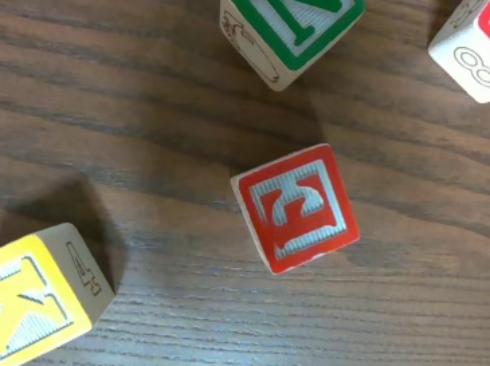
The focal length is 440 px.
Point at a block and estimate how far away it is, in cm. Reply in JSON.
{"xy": [26, 298], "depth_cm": 11.5}
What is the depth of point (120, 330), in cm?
15.0
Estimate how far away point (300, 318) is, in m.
0.161
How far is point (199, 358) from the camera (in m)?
0.157
